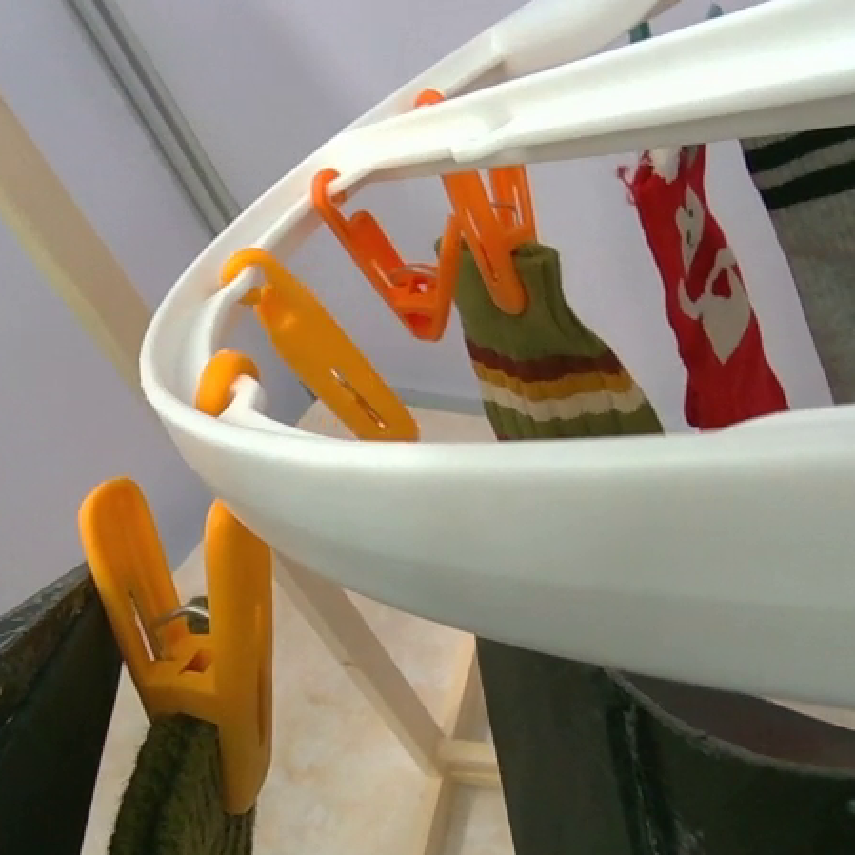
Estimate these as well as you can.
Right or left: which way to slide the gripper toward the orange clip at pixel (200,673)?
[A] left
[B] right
A
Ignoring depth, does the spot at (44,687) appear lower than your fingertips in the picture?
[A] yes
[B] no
A
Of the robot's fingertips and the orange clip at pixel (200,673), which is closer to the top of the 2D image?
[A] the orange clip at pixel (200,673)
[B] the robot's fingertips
B
